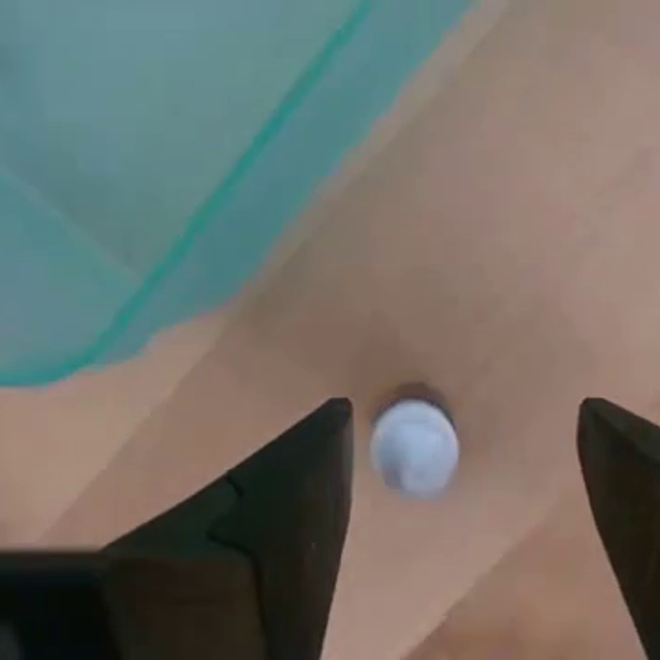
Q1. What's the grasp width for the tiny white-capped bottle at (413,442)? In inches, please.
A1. 0.7in.

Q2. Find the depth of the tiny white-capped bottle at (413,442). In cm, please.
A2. 12.3cm.

